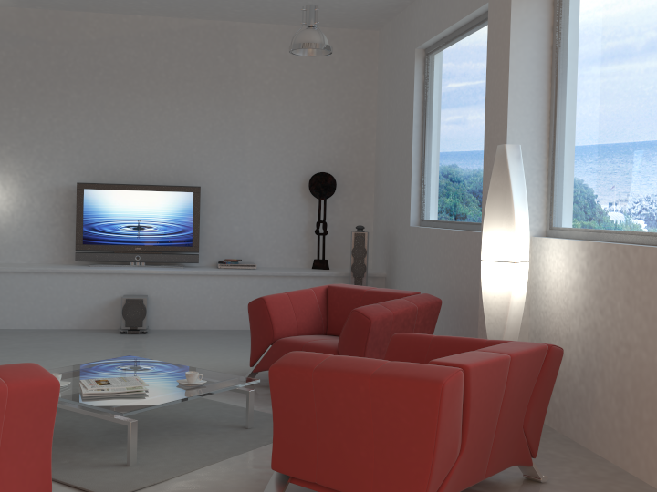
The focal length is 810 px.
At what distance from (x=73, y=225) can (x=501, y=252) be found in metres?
5.66

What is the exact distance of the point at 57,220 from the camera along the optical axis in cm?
902

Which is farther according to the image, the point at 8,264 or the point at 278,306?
the point at 8,264

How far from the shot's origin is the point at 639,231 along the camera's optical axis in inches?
176

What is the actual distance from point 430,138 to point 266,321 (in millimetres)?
3039

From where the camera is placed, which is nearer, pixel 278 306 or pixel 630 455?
pixel 630 455

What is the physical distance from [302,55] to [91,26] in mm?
3166

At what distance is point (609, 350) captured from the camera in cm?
456

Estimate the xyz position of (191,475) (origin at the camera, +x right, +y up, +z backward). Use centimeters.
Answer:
(-69, -114, -404)

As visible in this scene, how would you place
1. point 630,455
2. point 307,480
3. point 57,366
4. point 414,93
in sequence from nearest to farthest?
point 307,480, point 630,455, point 57,366, point 414,93

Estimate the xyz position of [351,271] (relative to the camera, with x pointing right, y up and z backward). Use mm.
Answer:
(249, -269, -8758)

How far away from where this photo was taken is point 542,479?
4.13 m

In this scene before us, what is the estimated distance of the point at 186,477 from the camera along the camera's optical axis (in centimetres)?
400

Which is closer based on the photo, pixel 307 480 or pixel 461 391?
pixel 461 391

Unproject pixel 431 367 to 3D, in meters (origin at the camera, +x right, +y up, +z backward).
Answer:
(0.41, -0.49, -3.27)

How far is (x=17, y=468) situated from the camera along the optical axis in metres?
3.16

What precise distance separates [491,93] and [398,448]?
320 centimetres

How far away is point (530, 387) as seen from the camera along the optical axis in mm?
3797

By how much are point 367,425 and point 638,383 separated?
1.70 meters

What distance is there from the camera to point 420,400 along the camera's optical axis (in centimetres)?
319

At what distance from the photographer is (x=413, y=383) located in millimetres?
3198

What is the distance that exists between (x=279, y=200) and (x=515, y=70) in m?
4.49

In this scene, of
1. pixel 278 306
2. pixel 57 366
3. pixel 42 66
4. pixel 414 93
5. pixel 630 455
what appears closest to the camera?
pixel 630 455
